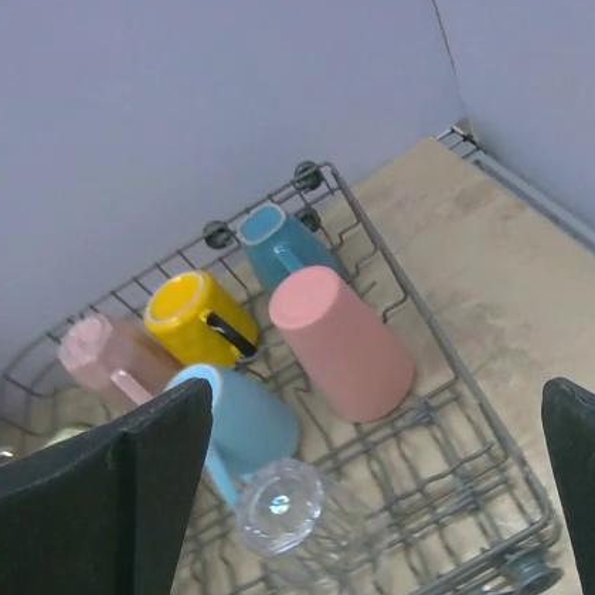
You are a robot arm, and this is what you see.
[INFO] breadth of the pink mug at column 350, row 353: 71 mm
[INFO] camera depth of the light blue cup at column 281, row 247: 528 mm
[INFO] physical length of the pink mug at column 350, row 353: 143 mm
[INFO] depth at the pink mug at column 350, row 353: 433 mm
